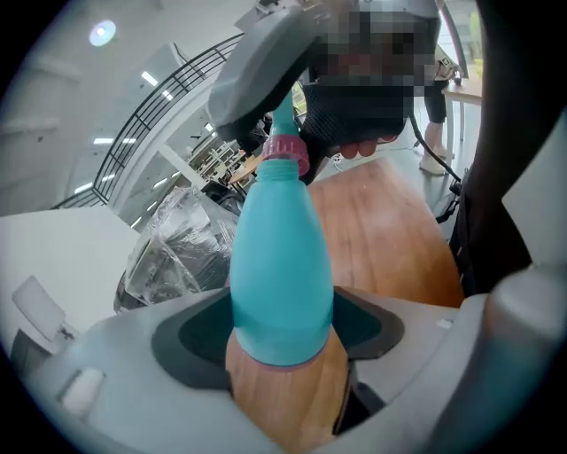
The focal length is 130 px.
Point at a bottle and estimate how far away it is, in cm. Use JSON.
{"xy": [280, 262], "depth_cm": 6.1}
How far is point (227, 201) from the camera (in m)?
1.309
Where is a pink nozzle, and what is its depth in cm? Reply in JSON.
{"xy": [284, 145], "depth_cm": 6.9}
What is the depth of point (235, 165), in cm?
312.5
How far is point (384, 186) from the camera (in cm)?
29.9
